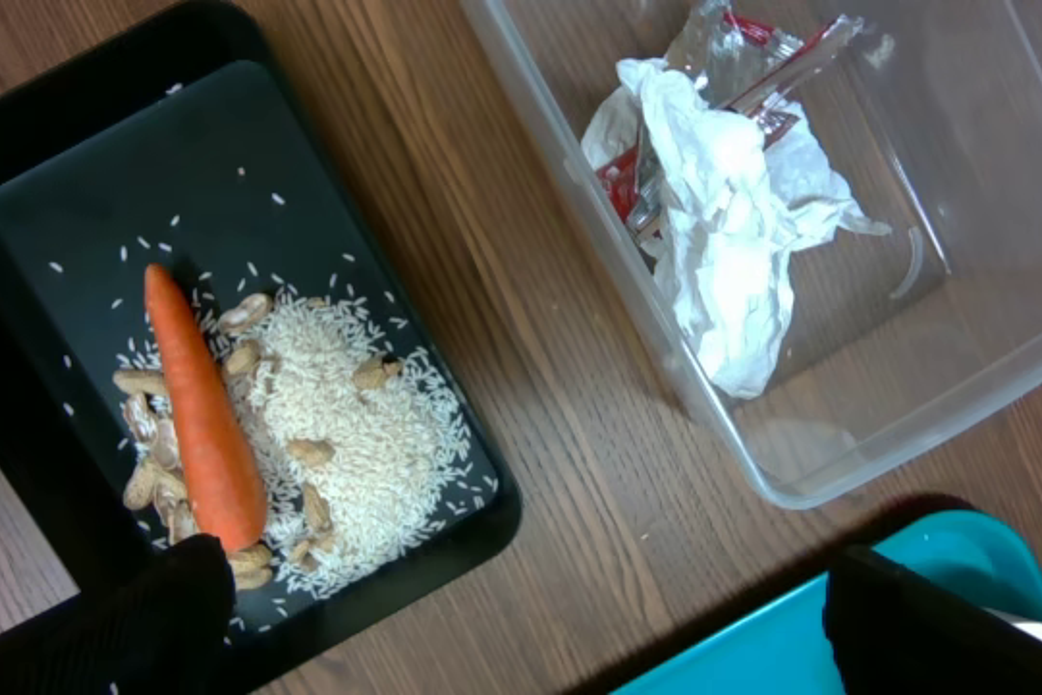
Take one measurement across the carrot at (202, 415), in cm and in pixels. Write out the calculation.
True size ~ 13.6 cm
Opposite edges: (156, 265), (243, 547)
Apparent size = sqrt((243 - 156)**2 + (547 - 265)**2) = 295 px
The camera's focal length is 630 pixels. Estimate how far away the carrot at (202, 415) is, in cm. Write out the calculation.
Depth = focal length * true size / apparent size = 630 * 13.6 / 295 = 29.0 cm
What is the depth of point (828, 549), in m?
0.33
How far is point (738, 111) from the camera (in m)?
0.30
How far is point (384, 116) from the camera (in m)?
0.30
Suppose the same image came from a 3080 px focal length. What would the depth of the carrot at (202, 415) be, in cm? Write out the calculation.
Depth = focal length * true size / apparent size = 3080 * 13.6 / 295 = 142.0 cm
